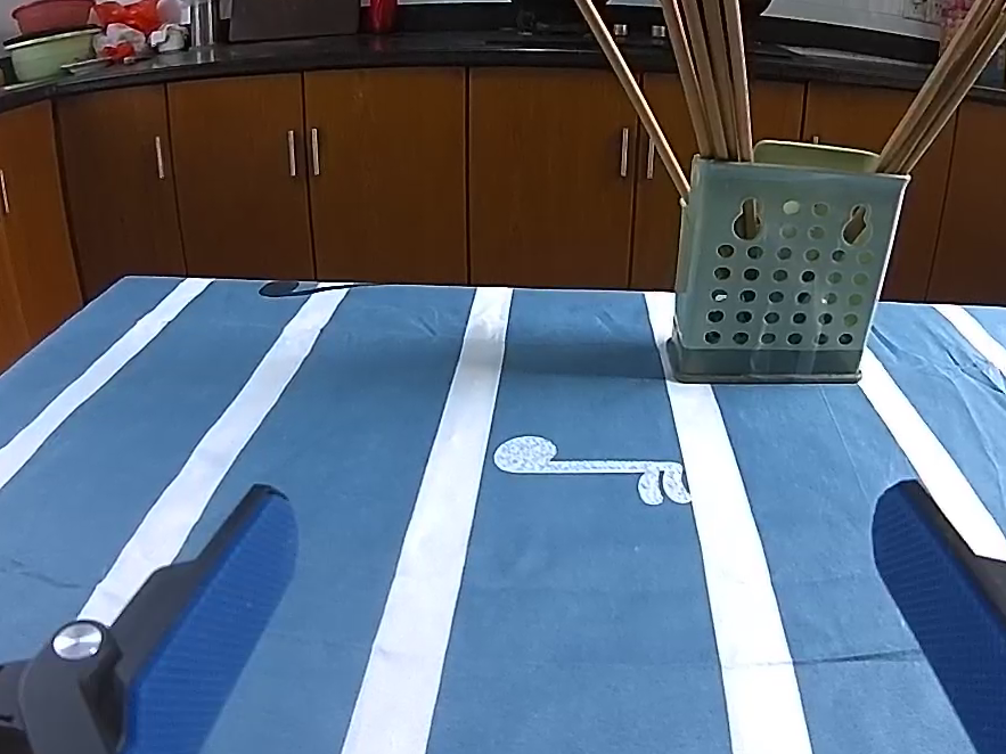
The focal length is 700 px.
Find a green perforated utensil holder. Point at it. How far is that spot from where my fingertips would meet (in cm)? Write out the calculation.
Where the fingertips would meet: pixel (586, 481), depth ~ 13.1 cm
Green perforated utensil holder: pixel (783, 237), depth ~ 39.9 cm
Ahead = object depth - fingertip depth = 39.9 - 13.1 = 26.8 cm
Right of the fingertips ~ 11.5 cm
Down from the fingertips ~ -7.1 cm
Total distance = sqrt(ahead**2 + right**2 + down**2) = sqrt(26.8**2 + 11.5**2 + (-7.1)**2) = 30.0 cm
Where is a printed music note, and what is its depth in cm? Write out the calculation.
Position in the image: (530, 452)
Opposite edges: (495, 451), (686, 488)
Apparent span = sqrt((686 - 495)**2 + (488 - 451)**2) = 195 px
Real span ~ 10.1 cm
Depth = focal length * real span / apparent span = 700 * 10.1 / 195 = 36.3 cm
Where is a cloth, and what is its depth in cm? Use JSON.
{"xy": [587, 720], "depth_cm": 21.2}
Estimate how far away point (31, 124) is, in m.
1.318
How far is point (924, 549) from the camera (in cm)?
9.3
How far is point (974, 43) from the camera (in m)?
0.332
